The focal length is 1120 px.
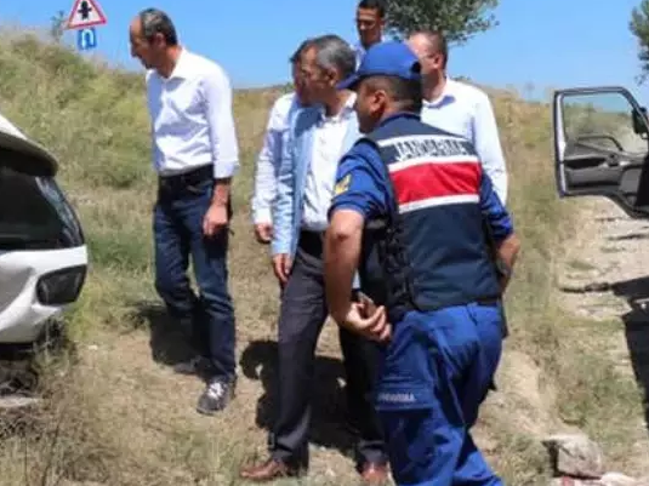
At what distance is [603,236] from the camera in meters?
13.9

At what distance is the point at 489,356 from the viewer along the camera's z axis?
3.66 m

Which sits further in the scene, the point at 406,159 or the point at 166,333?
the point at 166,333

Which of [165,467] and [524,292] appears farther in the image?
[524,292]

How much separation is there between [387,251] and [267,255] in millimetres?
4711

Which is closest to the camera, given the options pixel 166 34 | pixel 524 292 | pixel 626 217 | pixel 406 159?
pixel 406 159

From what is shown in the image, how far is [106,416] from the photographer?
4.64 m

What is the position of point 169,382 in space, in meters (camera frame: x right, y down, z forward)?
(-0.79, 0.71, 5.71)

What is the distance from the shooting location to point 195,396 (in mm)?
5618

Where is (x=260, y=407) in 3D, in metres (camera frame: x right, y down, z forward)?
(-0.32, 0.81, 5.62)

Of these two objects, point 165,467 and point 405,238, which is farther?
point 165,467

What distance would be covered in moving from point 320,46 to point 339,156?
0.50m

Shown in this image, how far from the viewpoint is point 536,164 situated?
1681 centimetres

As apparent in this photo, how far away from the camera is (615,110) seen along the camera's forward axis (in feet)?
31.7

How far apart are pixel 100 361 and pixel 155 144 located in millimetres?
1103

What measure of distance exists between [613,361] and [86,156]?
4659mm

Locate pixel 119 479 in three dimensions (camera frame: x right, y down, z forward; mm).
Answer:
(-813, 933, 4461)

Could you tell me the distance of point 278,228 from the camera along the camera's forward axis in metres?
5.14

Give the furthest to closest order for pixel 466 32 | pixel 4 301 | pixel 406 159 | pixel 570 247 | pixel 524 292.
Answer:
1. pixel 466 32
2. pixel 570 247
3. pixel 524 292
4. pixel 4 301
5. pixel 406 159

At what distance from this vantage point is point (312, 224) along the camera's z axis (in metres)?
4.95

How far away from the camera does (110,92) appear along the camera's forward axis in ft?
42.7

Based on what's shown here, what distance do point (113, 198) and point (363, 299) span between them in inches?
218

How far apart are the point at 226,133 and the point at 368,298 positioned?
1975mm
